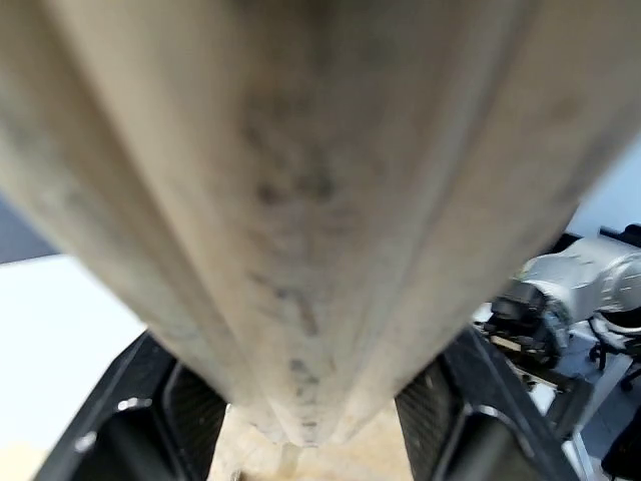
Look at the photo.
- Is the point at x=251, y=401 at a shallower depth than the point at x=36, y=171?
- No
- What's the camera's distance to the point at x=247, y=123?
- Around 3 centimeters
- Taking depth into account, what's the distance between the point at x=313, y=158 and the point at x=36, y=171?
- Around 3 centimeters
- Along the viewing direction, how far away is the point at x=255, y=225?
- Around 4 centimeters
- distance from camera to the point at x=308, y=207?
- Around 4 centimeters
